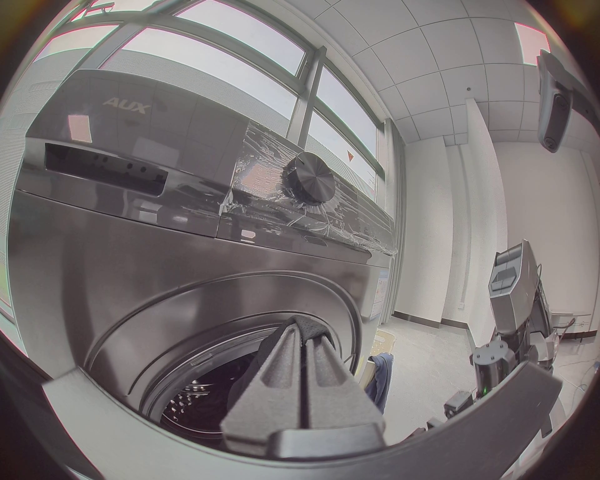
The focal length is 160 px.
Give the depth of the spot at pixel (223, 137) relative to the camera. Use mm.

The spot at pixel (223, 137) sits about 112 millimeters away.

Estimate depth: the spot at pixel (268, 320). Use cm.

The spot at pixel (268, 320) sits about 16.7 centimeters away.

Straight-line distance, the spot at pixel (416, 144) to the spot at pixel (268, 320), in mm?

I get 3184 millimeters.

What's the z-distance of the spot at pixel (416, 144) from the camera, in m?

Roughly 2.059 meters from the viewpoint.

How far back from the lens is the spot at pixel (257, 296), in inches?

It's about 6.2 inches away.

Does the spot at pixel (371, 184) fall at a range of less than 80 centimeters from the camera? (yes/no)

no

